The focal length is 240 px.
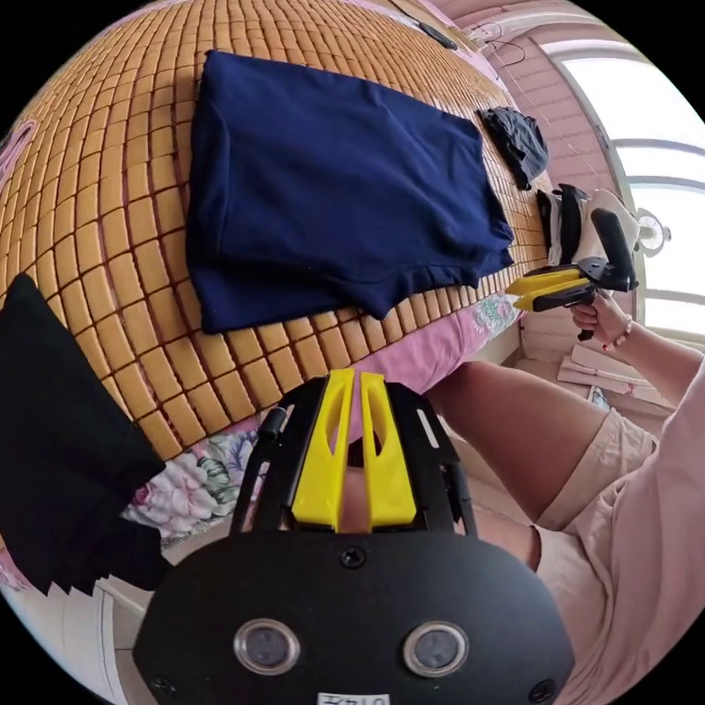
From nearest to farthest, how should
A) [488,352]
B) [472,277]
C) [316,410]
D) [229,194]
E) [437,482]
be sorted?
1. [437,482]
2. [316,410]
3. [229,194]
4. [472,277]
5. [488,352]

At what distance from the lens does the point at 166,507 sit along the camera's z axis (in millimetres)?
170

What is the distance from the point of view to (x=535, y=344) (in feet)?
5.736

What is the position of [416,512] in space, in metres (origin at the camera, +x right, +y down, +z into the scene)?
(0.019, 0.047, 0.059)

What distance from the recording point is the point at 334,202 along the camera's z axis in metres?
0.235

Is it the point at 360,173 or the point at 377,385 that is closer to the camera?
the point at 377,385

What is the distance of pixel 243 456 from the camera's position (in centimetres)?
21.8

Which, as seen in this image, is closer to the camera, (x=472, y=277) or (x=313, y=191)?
(x=313, y=191)

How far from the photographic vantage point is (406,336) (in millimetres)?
314

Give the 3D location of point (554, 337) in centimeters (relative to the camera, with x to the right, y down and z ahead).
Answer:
(166.8, -15.9, 154.3)

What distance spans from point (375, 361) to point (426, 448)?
0.212 meters

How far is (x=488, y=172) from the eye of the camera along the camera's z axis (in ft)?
1.400

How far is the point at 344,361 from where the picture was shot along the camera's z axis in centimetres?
26.4

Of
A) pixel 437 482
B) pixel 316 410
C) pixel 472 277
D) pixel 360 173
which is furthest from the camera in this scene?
pixel 472 277

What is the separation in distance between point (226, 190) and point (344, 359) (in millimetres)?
206

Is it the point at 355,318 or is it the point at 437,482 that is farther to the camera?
the point at 355,318

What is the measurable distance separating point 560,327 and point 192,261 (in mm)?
2218

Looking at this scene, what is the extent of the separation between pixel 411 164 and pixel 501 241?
22.6cm

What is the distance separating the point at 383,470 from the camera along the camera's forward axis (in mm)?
70

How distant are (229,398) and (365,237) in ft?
0.737

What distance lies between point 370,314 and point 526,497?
1.284 feet

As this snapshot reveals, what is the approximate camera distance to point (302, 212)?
0.714 ft

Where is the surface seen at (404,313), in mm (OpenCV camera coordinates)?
(69, -52, 307)
